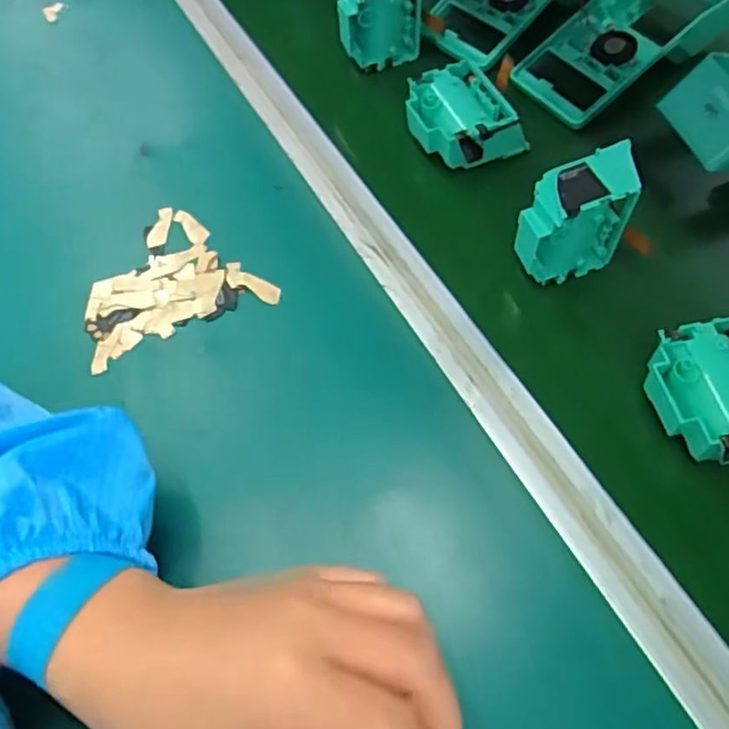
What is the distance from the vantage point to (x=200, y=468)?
40.5cm

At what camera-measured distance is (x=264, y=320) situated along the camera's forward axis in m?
0.429

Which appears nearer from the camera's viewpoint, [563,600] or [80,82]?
[563,600]

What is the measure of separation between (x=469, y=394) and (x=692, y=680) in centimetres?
18.2

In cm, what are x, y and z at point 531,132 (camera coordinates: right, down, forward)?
(13.5, -18.7, 51.6)

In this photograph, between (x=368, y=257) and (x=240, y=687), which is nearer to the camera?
(x=240, y=687)

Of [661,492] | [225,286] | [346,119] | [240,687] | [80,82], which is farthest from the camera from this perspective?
[80,82]

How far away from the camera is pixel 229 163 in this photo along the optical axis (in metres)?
0.514

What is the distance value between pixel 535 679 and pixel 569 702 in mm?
18

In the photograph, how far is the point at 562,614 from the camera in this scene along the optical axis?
1.102ft

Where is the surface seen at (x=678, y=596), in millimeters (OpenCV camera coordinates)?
(160, 118, 333)

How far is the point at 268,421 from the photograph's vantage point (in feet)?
1.344

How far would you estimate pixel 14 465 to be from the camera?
0.280 metres

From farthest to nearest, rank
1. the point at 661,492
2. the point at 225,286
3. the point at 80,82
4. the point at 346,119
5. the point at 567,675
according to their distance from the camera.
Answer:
the point at 80,82 → the point at 346,119 → the point at 225,286 → the point at 661,492 → the point at 567,675

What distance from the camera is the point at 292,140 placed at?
1.673 ft

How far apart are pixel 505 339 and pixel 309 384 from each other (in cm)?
14.8

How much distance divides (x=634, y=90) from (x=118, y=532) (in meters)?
0.486

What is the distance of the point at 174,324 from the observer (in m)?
0.429

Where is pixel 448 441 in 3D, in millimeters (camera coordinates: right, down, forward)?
(50, 46, 388)

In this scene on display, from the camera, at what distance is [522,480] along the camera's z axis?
0.371 m

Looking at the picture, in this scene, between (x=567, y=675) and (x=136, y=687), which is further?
(x=567, y=675)

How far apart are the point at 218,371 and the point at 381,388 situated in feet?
0.349

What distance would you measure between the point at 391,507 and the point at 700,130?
34.2 centimetres
